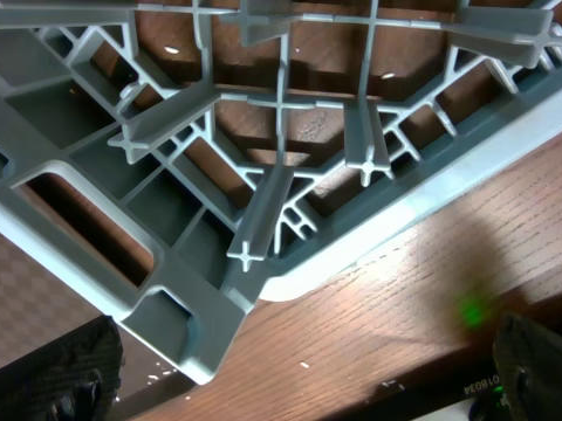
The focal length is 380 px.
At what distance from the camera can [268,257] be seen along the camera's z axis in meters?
0.223

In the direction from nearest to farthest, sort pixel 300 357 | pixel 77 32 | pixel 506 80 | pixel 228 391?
pixel 506 80, pixel 77 32, pixel 300 357, pixel 228 391

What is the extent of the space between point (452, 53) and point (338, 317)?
0.181 m

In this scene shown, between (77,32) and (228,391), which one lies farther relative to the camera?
(228,391)

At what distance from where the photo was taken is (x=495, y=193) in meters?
0.207

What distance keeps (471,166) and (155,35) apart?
0.547 feet

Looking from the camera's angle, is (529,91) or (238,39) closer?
(529,91)

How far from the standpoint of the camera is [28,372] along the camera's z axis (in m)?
0.071

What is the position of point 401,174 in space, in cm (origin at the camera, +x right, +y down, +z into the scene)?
(6.2, -1.8, 19.3)

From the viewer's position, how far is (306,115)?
20.2cm

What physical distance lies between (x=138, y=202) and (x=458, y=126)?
0.159 meters

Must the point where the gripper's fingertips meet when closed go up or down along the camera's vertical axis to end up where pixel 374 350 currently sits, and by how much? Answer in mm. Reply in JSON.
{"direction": "down", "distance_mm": 68}

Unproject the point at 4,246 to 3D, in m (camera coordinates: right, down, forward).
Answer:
(-0.194, 0.025, 0.275)

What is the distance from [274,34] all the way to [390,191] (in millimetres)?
97

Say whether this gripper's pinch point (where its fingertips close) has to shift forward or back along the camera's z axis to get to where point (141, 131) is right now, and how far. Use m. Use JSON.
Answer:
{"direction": "forward", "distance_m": 0.028}

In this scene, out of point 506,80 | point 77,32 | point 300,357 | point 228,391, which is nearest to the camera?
point 506,80

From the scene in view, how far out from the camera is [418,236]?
0.227 meters

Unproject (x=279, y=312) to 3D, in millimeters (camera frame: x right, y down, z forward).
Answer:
(-1, 73, 271)

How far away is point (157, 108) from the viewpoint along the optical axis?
0.138 metres

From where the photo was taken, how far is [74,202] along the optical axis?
0.248 meters

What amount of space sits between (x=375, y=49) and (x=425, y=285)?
15.0cm

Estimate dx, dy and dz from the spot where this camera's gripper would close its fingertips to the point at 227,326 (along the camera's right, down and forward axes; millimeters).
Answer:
(-29, 20, 83)

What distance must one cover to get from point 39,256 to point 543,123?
8.08 inches

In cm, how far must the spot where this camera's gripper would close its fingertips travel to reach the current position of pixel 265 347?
20.8

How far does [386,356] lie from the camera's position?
0.906ft

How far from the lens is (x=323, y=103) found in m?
0.178

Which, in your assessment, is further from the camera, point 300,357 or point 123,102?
point 300,357
